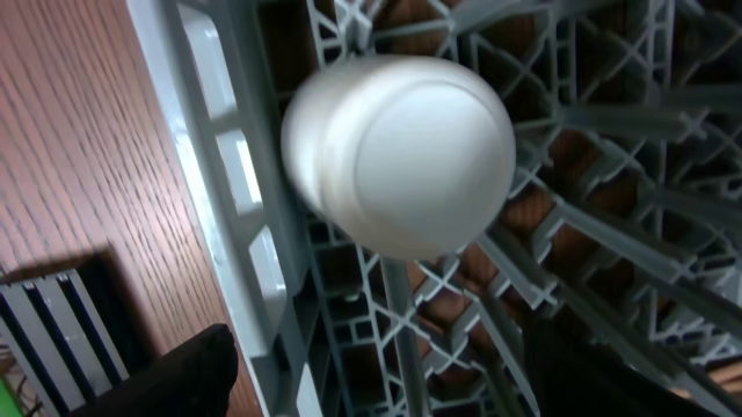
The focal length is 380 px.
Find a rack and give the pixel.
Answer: column 220, row 232
